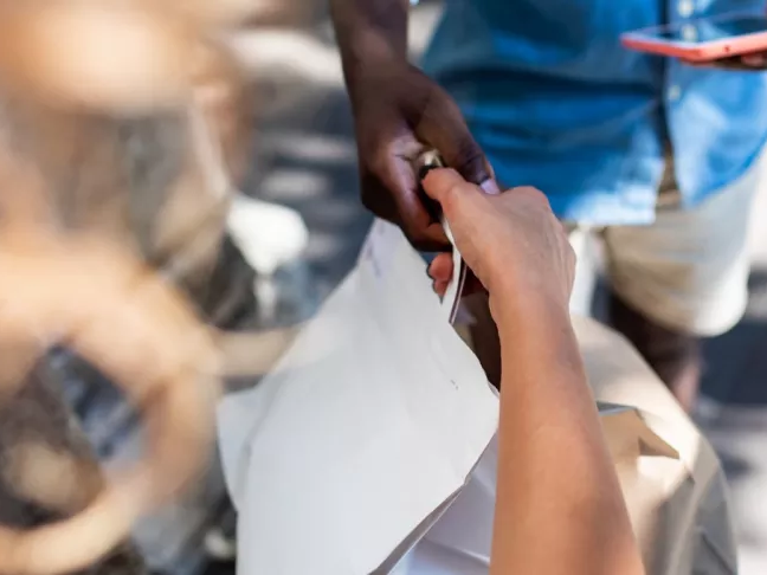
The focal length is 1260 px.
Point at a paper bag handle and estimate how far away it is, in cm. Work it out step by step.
Location: (456, 257)
Endpoints: (425, 150), (453, 323)
Span in pixels = √((453 − 425)² + (323 − 150)²) = 175 px
True span ≈ 9.2 cm
Distance = focal length × true span / span in pixels = 1260 × 9.2 / 175 = 66.2 cm
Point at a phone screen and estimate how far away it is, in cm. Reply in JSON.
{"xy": [721, 27], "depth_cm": 86.9}
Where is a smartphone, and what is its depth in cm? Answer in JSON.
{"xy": [729, 34], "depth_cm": 85.9}
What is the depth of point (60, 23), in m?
0.76
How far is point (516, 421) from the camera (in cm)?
58.0
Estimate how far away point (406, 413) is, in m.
0.68
